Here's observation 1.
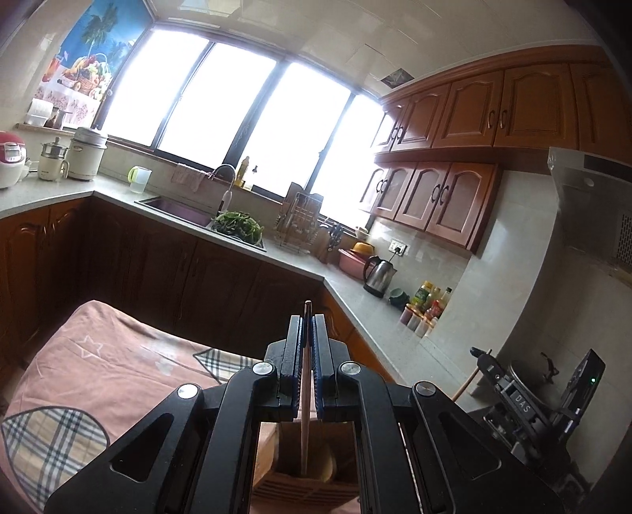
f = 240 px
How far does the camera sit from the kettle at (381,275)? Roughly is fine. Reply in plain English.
Along the camera's viewing axis, the kettle at (381,275) is 148 centimeters out.
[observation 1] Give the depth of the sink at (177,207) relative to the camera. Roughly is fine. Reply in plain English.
The sink at (177,207) lies at roughly 139 centimeters from the camera.
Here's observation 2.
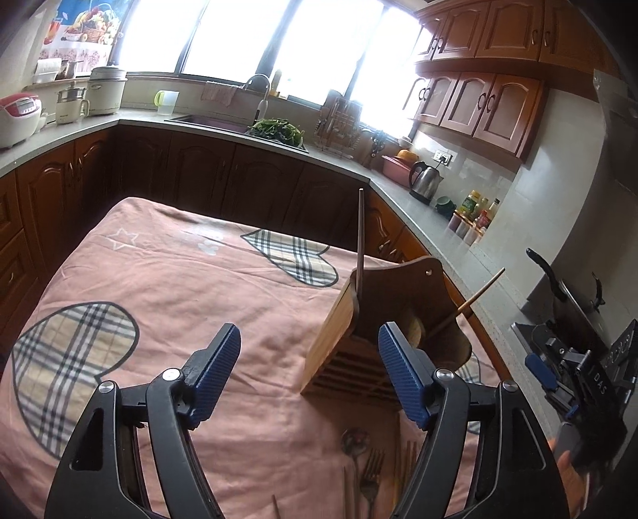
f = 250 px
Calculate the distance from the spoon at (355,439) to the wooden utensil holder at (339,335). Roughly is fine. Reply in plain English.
Measured in 3D, the distance from the spoon at (355,439) to the wooden utensil holder at (339,335) is 14 centimeters.
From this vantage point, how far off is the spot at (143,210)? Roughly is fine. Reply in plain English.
The z-distance from the camera to the spot at (143,210) is 40 centimeters.
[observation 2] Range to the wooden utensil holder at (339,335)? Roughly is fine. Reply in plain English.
The estimated depth of the wooden utensil holder at (339,335) from the camera is 20 centimeters.
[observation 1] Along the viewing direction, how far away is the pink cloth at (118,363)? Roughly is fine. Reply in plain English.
The camera sees the pink cloth at (118,363) at a depth of 31 centimeters.
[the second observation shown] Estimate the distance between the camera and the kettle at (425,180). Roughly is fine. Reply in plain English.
Seen from the camera, the kettle at (425,180) lies at a depth of 129 centimeters.
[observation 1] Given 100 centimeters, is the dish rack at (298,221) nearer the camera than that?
no
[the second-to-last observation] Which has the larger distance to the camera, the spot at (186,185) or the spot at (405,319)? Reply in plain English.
Between the spot at (186,185) and the spot at (405,319), the object deeper in the scene is the spot at (186,185).
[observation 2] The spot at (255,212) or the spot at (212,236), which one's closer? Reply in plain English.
Of the spot at (212,236) and the spot at (255,212), the one in front from the camera's view is the spot at (212,236).
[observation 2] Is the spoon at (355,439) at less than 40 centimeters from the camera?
yes
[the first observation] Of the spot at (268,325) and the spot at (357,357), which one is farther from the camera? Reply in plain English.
Between the spot at (268,325) and the spot at (357,357), the one that lies farther from the camera is the spot at (268,325).
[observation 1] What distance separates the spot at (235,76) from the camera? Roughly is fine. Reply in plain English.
The scene depth at the spot at (235,76) is 153 centimeters.
